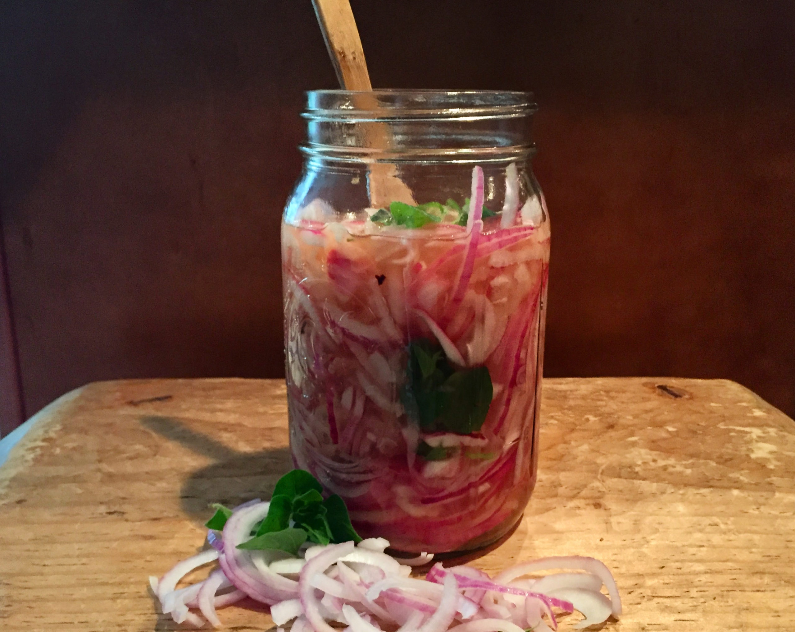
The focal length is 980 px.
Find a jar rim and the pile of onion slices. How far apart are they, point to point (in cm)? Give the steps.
Jar rim: pixel (417, 104), depth ≈ 34.3 cm
Pile of onion slices: pixel (382, 587), depth ≈ 33.7 cm
Difference across the image ≈ 16.8 cm
Depth difference = 34.3 - 33.7 = 0.6 cm
Total distance = √(difference across the image² + depth difference²) = √(16.8² + 0.6²) = 16.8 cm
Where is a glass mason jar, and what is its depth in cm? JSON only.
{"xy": [418, 313], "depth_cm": 34.3}
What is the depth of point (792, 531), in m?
0.388
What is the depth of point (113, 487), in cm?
42.6
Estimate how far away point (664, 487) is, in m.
0.424
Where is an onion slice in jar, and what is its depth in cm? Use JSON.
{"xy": [510, 196], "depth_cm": 36.4}
